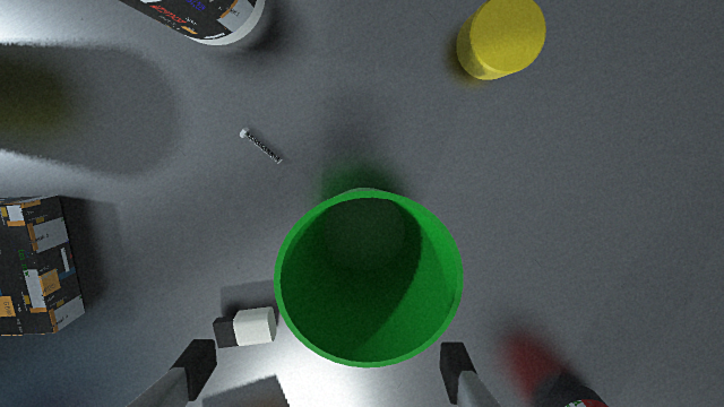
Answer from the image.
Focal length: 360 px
Question: Camera-to-plug at (246, 328) range?
1) 0.404m 2) 0.242m
Answer: 2) 0.242m

Question: How much farther than the cylinder at (501, 37) is the bolt at (259, 144) from the camera?
1) 0.005m 2) 0.034m 3) 0.009m 4) 0.017m
Answer: 2) 0.034m

Question: The surface at (39, 393) or the surface at (325, 17), farther from camera?
1) the surface at (325, 17) 2) the surface at (39, 393)
Answer: 2) the surface at (39, 393)

Question: Tell me the distance between the plug at (246, 328) and the surface at (668, 370).
1) 0.144m 2) 0.316m
Answer: 2) 0.316m

